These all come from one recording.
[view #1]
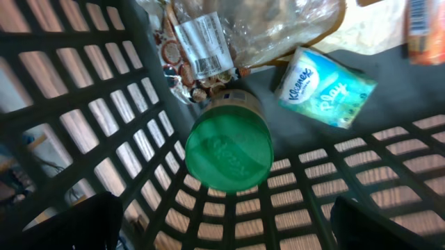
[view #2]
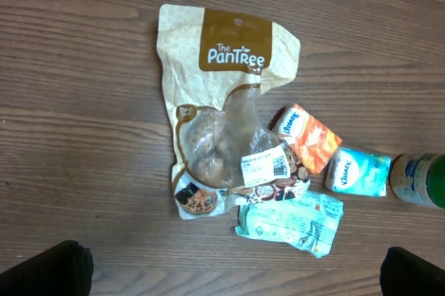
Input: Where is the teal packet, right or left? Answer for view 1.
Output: right
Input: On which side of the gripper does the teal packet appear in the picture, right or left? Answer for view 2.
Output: right
